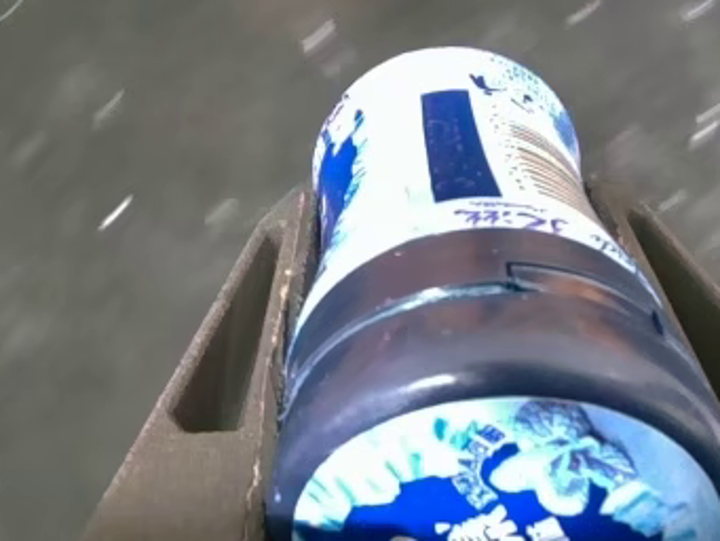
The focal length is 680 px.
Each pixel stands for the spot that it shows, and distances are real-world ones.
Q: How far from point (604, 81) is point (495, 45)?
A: About 1.4 inches.
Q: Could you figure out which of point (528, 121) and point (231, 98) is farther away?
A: Point (231, 98).
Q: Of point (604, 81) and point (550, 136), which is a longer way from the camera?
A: Point (604, 81).
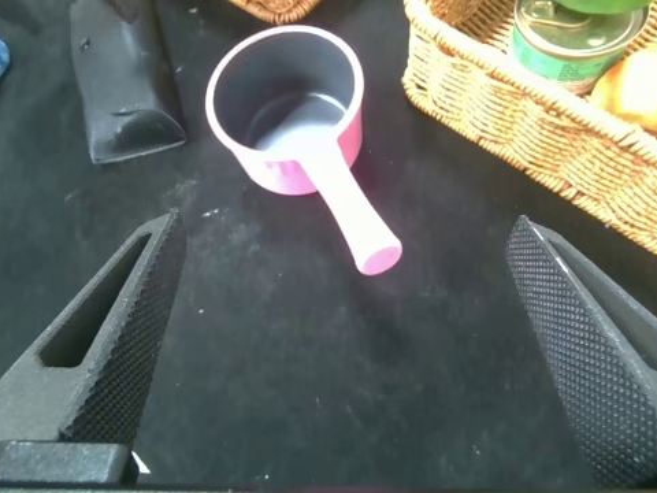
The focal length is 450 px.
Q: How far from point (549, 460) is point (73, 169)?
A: About 13.4 inches.
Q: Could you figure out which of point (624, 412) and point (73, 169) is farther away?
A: Point (73, 169).
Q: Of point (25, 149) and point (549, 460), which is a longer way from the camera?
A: Point (25, 149).
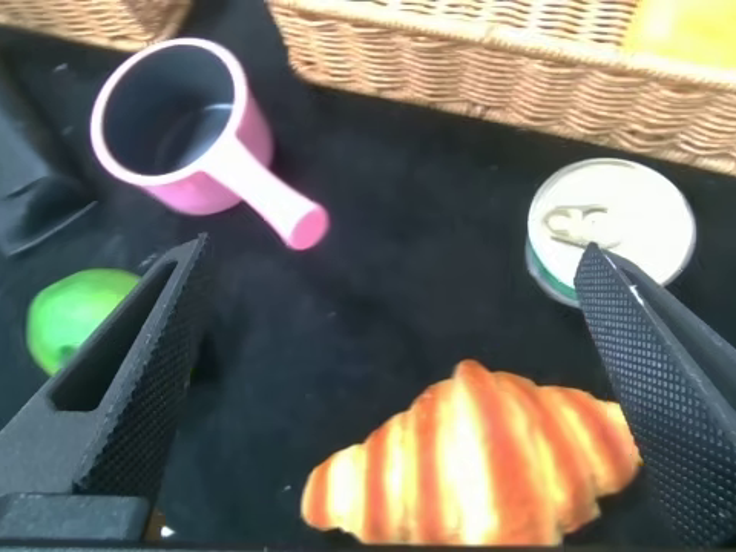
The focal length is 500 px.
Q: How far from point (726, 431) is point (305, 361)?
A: About 8.2 inches.
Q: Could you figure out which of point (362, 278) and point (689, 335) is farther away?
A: Point (362, 278).
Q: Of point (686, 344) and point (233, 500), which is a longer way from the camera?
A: Point (233, 500).
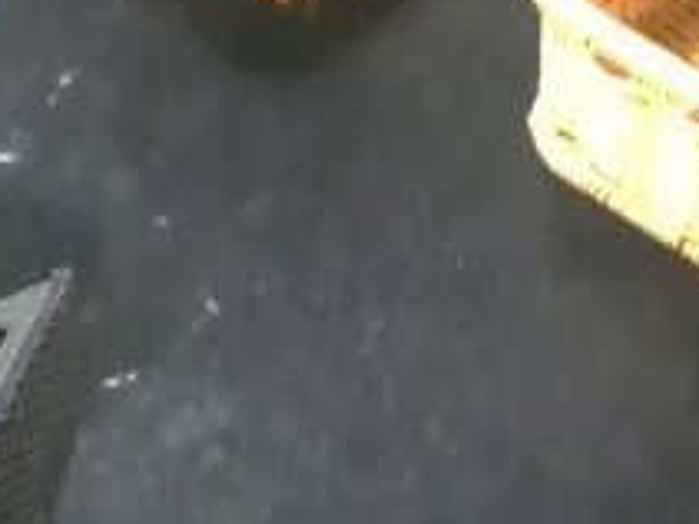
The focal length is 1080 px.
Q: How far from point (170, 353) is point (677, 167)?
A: About 6.1 inches.
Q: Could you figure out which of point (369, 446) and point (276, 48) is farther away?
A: Point (276, 48).
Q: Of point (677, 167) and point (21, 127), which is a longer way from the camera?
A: Point (21, 127).
